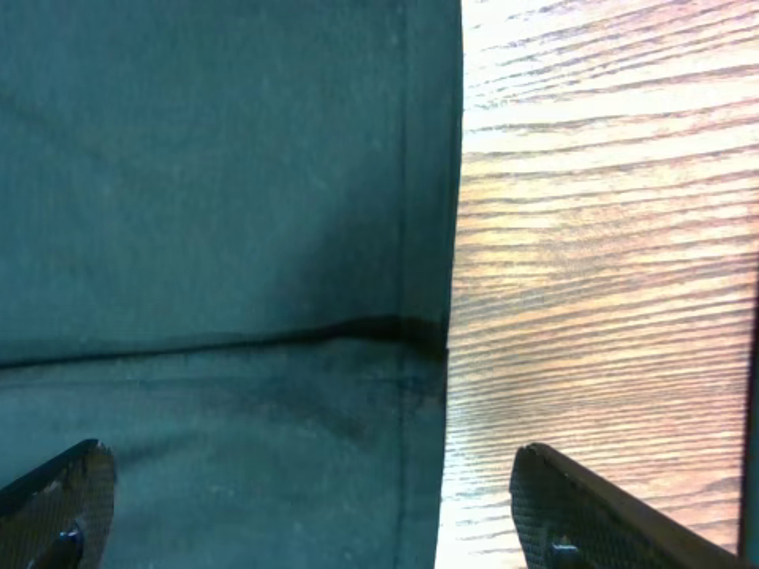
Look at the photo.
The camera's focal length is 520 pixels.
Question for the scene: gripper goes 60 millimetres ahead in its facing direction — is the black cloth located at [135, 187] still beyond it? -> yes
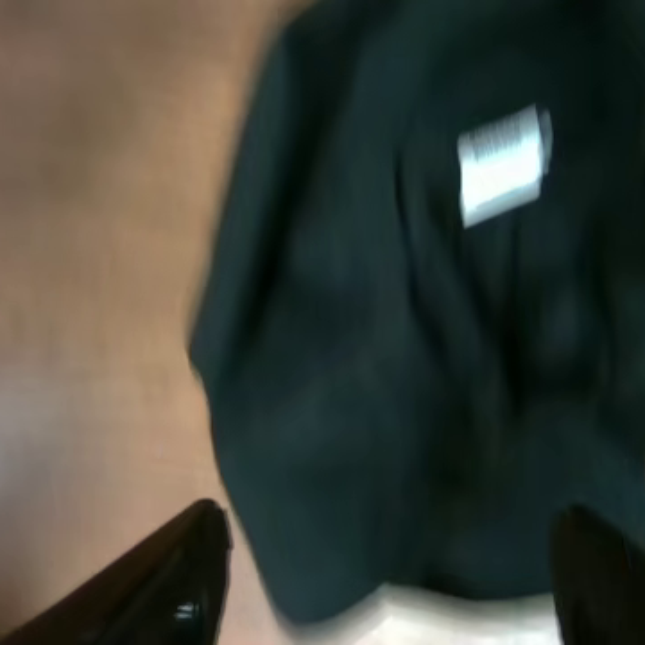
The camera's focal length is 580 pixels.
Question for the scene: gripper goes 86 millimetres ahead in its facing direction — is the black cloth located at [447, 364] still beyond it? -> yes
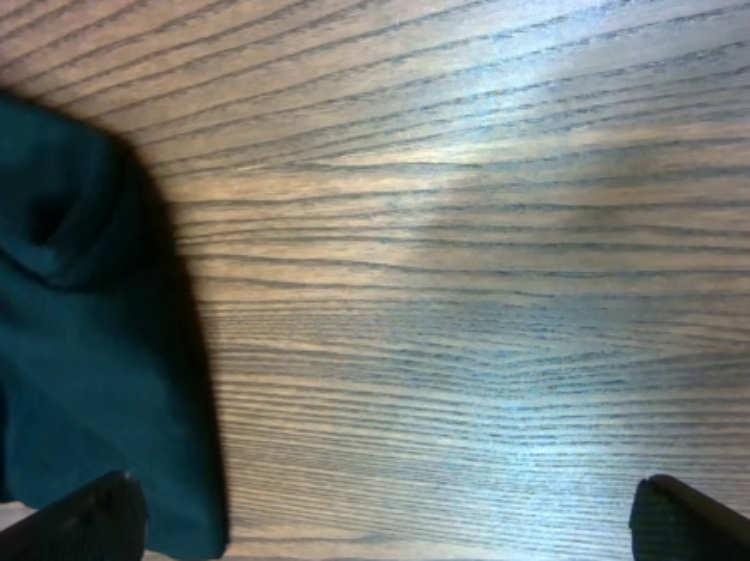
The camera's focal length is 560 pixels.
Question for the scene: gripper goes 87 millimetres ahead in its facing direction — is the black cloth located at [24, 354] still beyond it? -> yes
